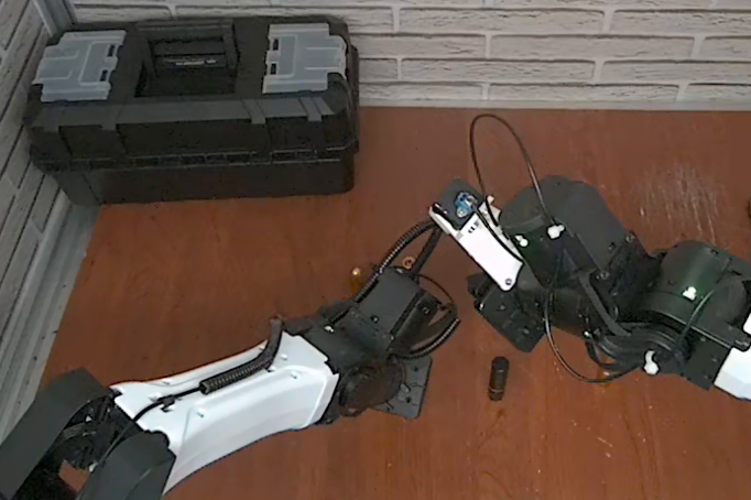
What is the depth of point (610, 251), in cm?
53.0
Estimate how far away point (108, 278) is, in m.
1.038
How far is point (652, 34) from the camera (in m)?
1.175
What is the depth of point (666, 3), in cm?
113.7
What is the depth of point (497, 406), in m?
0.927
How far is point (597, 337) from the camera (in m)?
0.550
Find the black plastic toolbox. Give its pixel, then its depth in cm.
(106, 109), 97.9 cm
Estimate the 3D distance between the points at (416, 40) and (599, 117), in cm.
30.6
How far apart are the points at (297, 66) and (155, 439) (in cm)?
63.3
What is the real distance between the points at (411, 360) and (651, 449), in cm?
30.4
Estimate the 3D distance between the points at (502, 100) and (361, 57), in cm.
23.3
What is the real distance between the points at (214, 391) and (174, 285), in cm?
53.4
